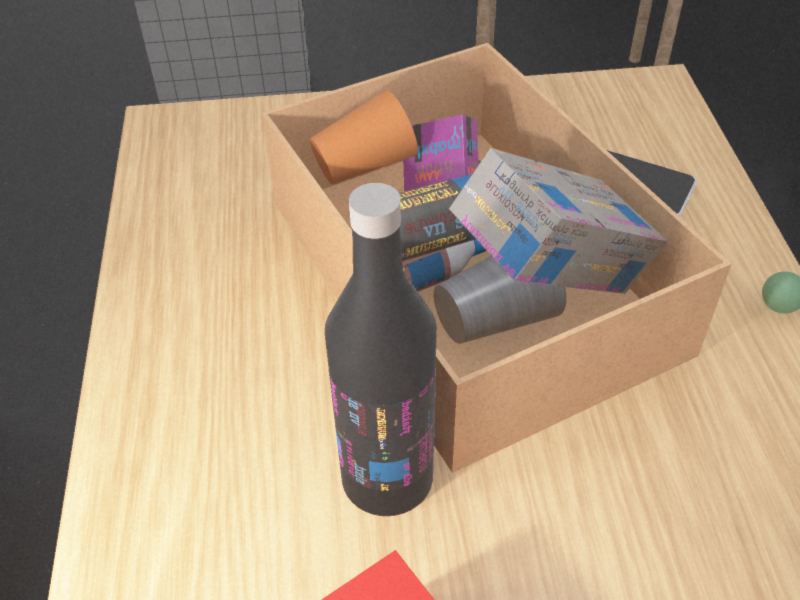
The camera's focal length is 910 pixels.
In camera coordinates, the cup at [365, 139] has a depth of 85.2 centimeters.
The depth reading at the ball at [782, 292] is 83.7 centimeters.
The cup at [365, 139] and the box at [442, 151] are 8.3 centimeters apart.
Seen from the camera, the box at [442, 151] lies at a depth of 89.0 centimeters.
